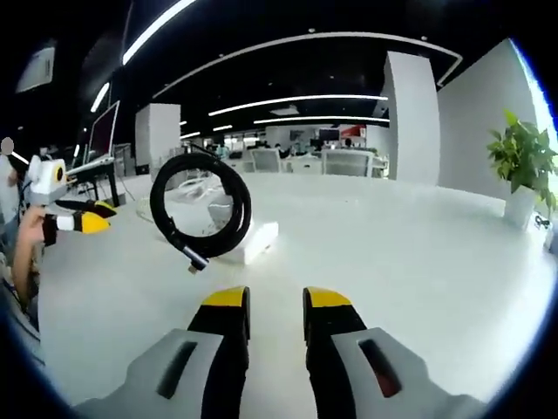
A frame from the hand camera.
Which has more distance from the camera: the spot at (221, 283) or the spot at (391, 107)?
The spot at (391, 107).
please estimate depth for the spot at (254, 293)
Around 165 mm.
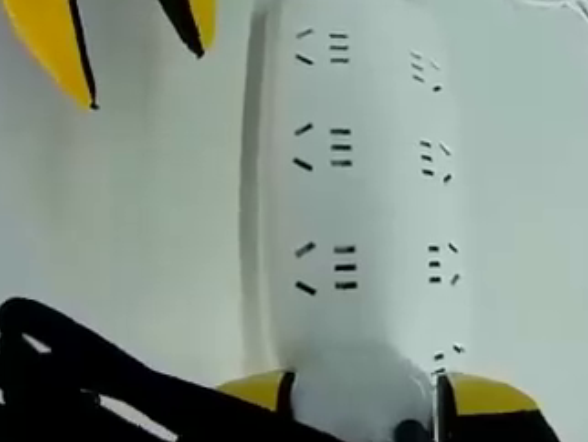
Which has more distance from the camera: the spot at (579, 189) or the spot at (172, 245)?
The spot at (579, 189).
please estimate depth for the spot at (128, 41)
Around 154 mm.
